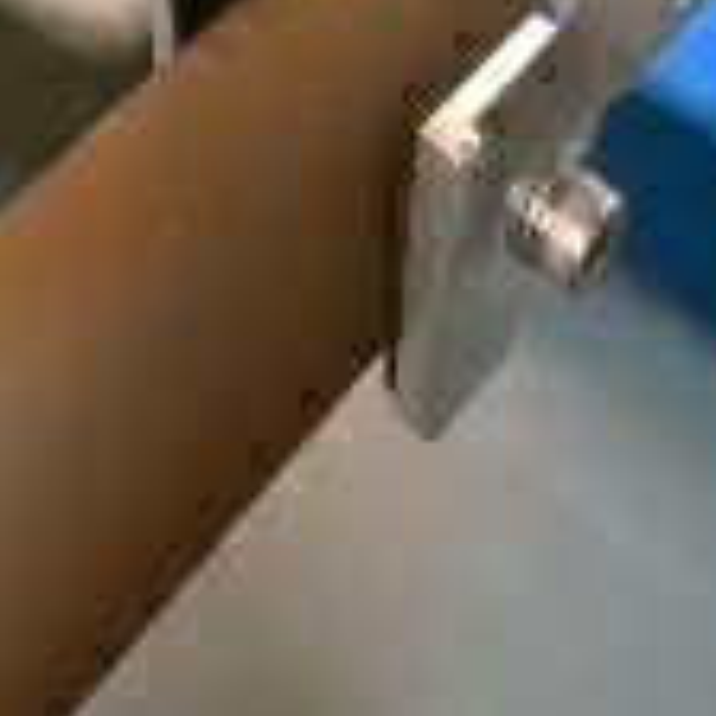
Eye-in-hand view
> What depth does the camera see pixel x=252, y=540 at? In m, please. No need to be exact.
0.25 metres.
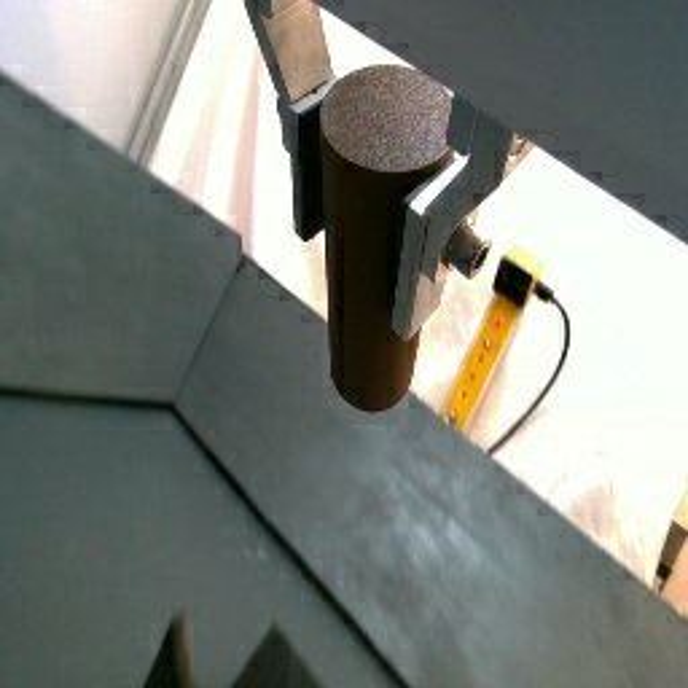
> What depth does the camera see pixel x=278, y=315 at? In m, please. No need to be exact.
0.55 metres.
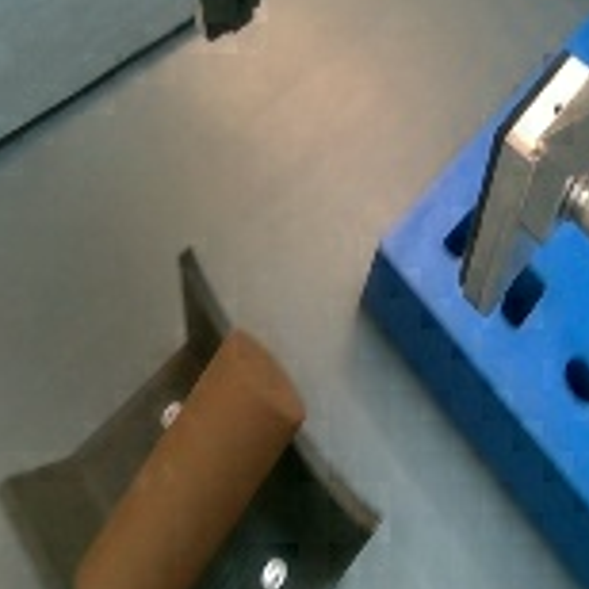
> What depth does the camera see pixel x=109, y=269 at? In m, please. No need to be exact.
0.34 metres.
